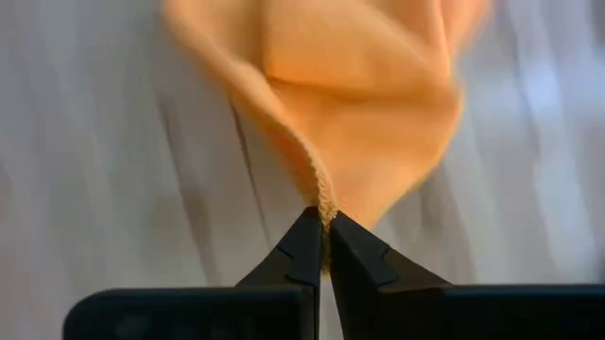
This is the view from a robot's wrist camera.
Q: From this vantage point, how far off is point (77, 24)?
1. 18 cm
2. 40 cm
A: 1
Q: Which has the lower depth value, point (547, 148) or point (127, 162)?
1. point (127, 162)
2. point (547, 148)
A: 1
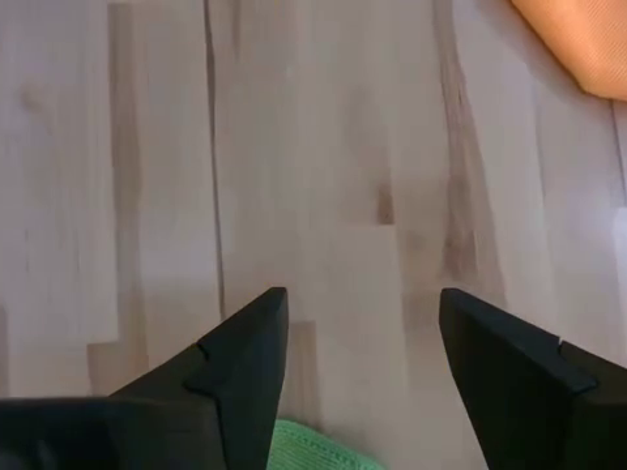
Q: From this vantage point, how far off is point (43, 281)?
1. 10 cm
2. 19 cm
3. 5 cm
4. 3 cm
A: 2
Q: Which has the lower depth value, point (7, 239) or point (446, 197)?
1. point (446, 197)
2. point (7, 239)
A: 2
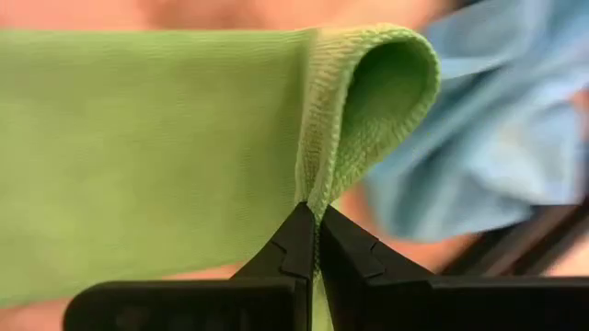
Q: From this vantage point, how far off is point (535, 81)?
1. 20 cm
2. 12 cm
A: 1
